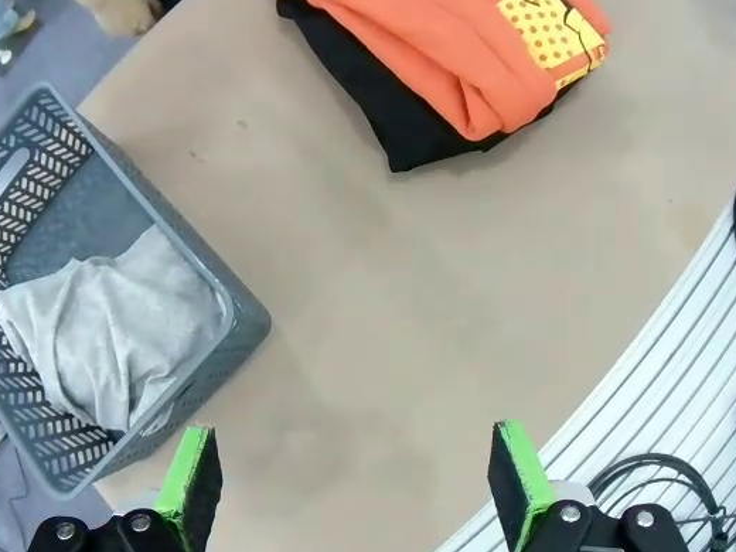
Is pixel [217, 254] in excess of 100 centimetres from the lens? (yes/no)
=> No.
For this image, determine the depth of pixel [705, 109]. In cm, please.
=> Approximately 43.4 centimetres.
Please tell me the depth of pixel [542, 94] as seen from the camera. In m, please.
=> Estimated at 0.364 metres.
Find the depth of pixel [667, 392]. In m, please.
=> It's about 0.538 metres away.
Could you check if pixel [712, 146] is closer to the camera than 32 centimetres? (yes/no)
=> No.
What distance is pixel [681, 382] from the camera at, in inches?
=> About 21.2 inches from the camera.
